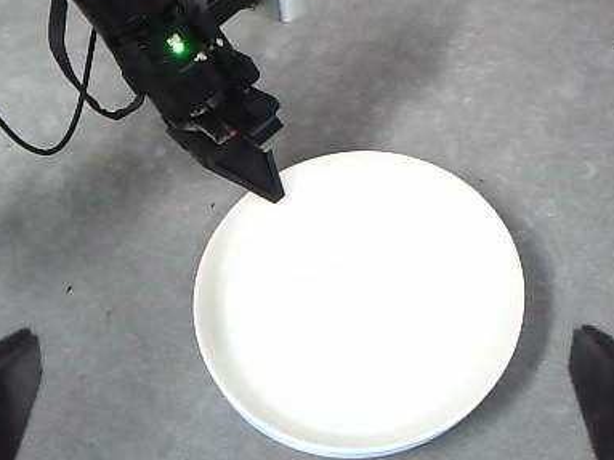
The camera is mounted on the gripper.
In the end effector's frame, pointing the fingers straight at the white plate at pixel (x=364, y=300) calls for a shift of 0.04 m to the right and 0.18 m down.
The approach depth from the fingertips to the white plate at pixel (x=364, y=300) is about 0.31 m.
